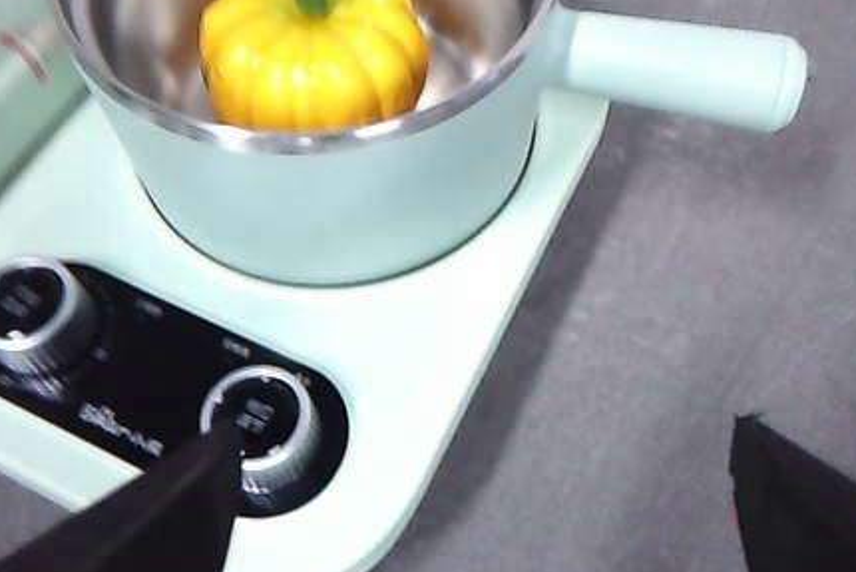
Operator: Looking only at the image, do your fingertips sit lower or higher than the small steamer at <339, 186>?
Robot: lower
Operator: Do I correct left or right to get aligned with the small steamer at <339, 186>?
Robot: left
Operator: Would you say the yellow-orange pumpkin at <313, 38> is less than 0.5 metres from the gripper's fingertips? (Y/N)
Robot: Y
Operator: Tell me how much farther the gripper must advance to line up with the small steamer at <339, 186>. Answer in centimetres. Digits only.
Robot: 14.4
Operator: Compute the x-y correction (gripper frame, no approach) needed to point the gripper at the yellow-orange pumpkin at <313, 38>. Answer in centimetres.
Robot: 5.8 to the left, 2.4 up
